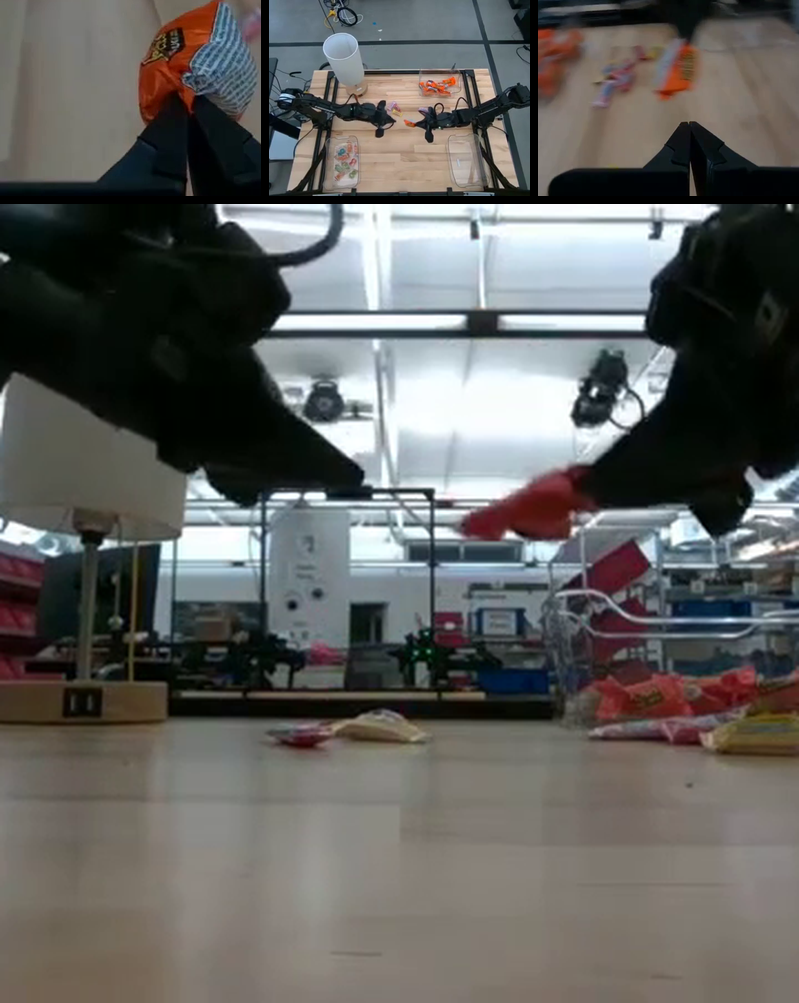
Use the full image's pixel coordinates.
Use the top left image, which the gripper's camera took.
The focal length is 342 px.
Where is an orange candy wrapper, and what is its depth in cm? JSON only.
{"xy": [196, 64], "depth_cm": 10.4}
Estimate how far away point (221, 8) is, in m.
0.126
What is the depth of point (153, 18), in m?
0.324
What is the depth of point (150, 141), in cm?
7.3
